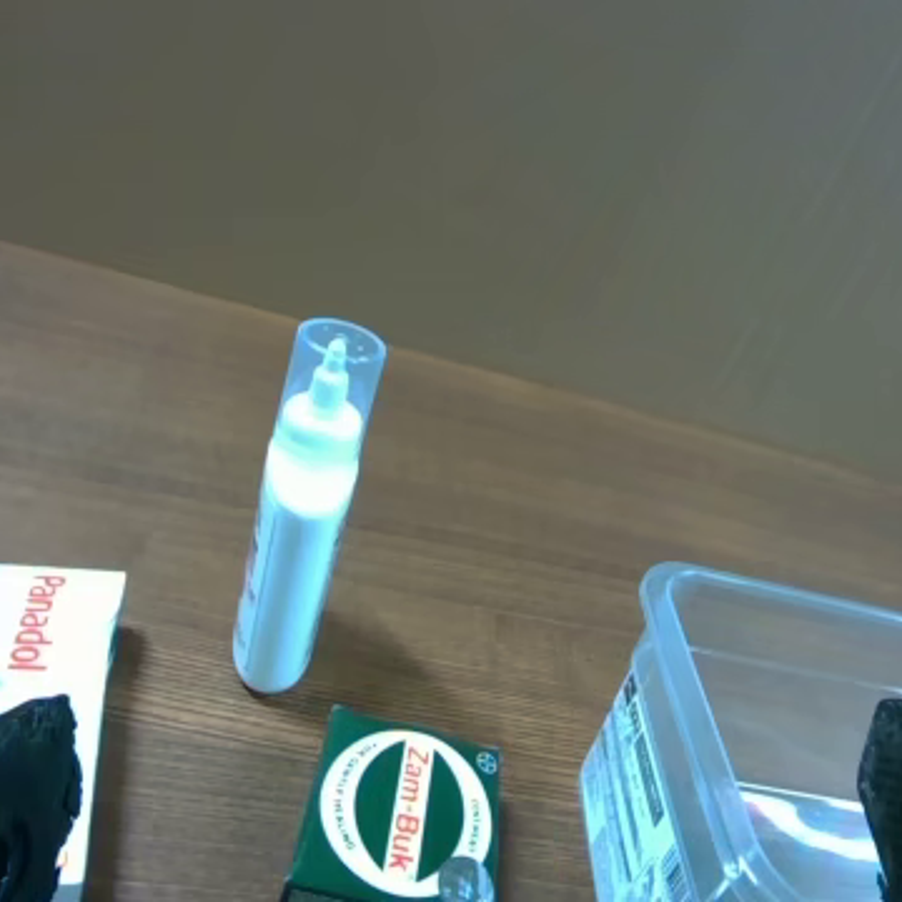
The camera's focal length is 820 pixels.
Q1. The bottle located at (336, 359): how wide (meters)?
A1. 0.028 meters

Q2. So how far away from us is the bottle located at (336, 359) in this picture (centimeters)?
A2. 25.5 centimeters

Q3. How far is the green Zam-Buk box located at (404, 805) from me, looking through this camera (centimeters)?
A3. 25.4 centimeters

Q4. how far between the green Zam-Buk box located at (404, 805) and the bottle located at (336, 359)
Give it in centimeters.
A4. 14.1 centimeters

